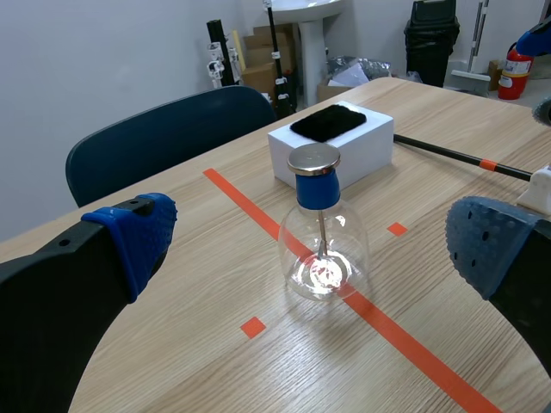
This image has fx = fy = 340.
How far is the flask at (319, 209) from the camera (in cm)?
34.2
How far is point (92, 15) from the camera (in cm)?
122.3
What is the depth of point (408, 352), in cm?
30.4
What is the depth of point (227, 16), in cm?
205.9
